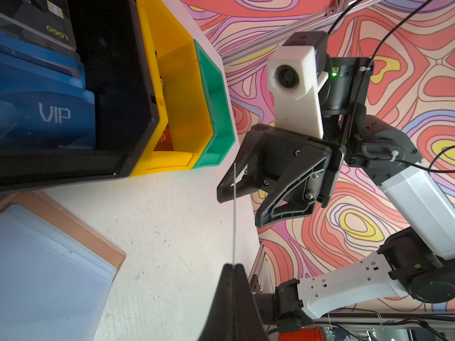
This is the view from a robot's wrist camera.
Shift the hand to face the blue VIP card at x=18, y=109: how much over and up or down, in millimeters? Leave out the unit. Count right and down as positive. -142, -63
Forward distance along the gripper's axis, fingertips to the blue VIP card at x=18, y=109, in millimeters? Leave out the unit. 71
